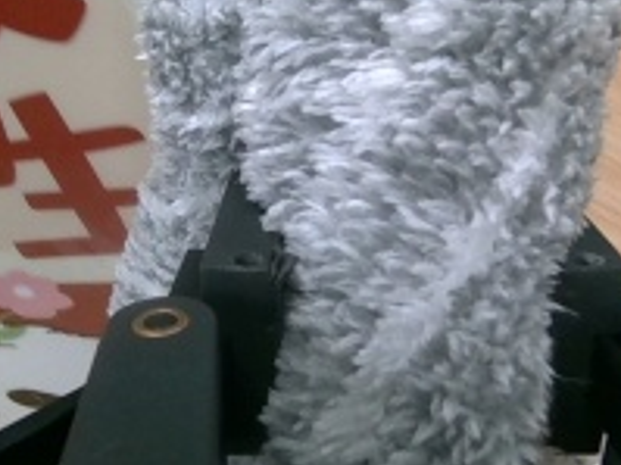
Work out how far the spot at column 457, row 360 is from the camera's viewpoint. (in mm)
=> 75 millimeters
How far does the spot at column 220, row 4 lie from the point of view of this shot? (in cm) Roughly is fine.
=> 8 centimeters
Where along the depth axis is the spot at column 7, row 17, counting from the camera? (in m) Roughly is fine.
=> 0.11 meters
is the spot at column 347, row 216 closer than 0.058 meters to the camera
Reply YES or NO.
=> NO
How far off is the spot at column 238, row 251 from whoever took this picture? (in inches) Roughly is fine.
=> 3 inches
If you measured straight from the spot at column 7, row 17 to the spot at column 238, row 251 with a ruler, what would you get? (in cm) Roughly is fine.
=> 6 centimeters
